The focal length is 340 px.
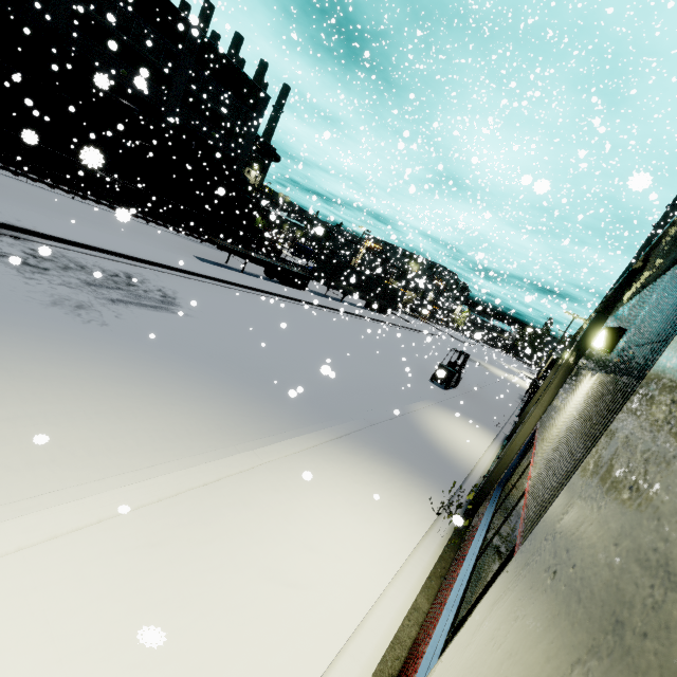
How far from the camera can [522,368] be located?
259 ft

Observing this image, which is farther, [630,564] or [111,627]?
[111,627]

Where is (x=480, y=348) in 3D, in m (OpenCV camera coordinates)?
(32.94, 2.33, 78.38)

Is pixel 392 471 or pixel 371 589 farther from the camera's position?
pixel 392 471

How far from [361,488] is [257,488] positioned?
2090 mm

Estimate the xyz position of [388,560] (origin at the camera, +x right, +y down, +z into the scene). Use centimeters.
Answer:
(73, 324, 495)

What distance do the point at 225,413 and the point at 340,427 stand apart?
8.71ft

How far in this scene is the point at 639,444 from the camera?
2.23 ft

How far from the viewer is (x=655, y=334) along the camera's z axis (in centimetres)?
224

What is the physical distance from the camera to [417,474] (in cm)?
777

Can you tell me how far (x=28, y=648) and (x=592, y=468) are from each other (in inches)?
153

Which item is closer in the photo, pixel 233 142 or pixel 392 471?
pixel 392 471

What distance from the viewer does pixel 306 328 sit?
17172mm

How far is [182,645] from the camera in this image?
2.92m

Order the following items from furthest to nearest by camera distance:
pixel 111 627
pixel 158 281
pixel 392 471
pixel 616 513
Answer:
pixel 158 281, pixel 392 471, pixel 111 627, pixel 616 513

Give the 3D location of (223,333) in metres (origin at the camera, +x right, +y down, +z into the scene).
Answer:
(-3.77, -0.16, 11.12)

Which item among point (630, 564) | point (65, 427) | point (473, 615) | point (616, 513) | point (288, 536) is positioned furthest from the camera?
point (65, 427)

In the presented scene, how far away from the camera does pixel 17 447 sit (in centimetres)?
420

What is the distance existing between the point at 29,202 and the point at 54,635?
65.5ft

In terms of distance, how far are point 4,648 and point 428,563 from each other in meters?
5.11

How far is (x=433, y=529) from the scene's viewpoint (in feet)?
20.9

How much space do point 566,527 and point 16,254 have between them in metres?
13.1

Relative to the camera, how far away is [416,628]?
4273 millimetres
